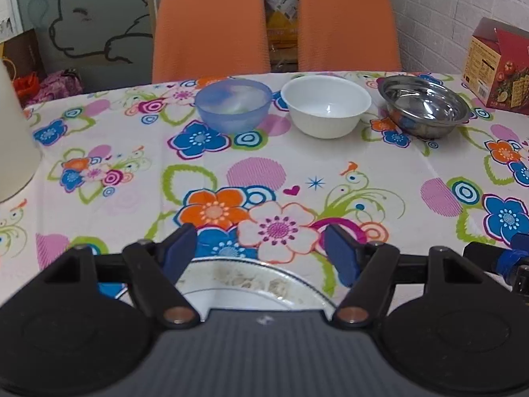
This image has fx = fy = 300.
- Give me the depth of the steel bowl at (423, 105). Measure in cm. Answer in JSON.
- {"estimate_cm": 40.0}
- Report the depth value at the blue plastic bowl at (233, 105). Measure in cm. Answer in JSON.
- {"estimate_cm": 40.5}
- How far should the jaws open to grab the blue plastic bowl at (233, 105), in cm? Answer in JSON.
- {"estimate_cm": 9.4}
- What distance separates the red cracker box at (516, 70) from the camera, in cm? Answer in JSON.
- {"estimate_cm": 38.8}
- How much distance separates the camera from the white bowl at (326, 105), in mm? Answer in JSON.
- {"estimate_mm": 411}
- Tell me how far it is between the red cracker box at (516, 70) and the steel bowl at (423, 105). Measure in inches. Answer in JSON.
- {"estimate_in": 9.5}
